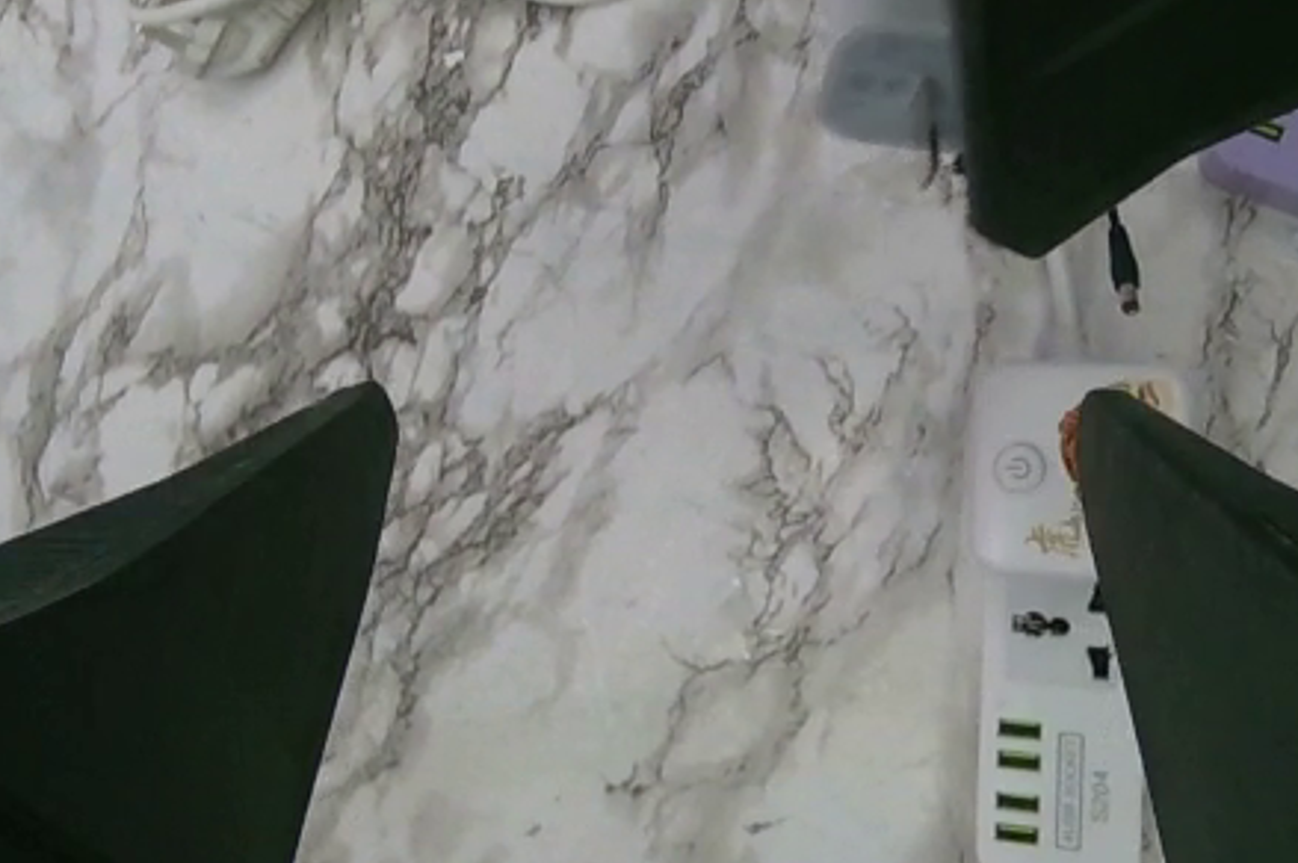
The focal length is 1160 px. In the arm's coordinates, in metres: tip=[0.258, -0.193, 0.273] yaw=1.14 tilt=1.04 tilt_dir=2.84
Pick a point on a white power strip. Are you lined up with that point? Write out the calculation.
White power strip: at (1059, 766)
Where the gripper would land if lowered straight down: (932, 435)
Offset right in the picture ≈ 0.040 m
Offset up in the picture ≈ -0.101 m
Picture right, in the arm's axes = (cos(yaw), sin(yaw)) = (cos(1.14), sin(1.14)) = (0.418, 0.909)
Picture up, in the arm's axes = (-sin(yaw), cos(yaw)) = (-0.909, 0.418)
Move = offset right × picture right + offset up × picture up = 0.040 × (0.418, 0.909) + (-0.101) × (-0.909, 0.418) = (0.109, -0.006) m
Goal = tip + move = (0.258, -0.193) + (0.109, -0.006) = (0.367, -0.199) m
Length of the move = √(0.109² + (-0.006)²) = 0.109 m
Lined up (within 0.02 m)? 0.109 ≥ 0.02, so no
